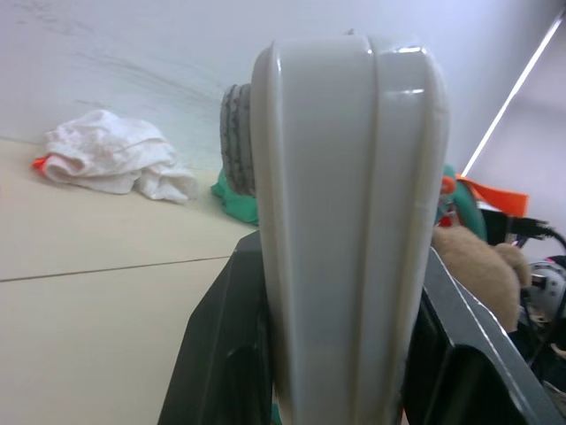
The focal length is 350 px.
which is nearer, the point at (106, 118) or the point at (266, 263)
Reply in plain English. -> The point at (266, 263), I think.
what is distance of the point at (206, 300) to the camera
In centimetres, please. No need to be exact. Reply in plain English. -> It's about 6 centimetres away.
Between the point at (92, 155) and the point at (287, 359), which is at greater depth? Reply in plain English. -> The point at (92, 155) sits farther back.
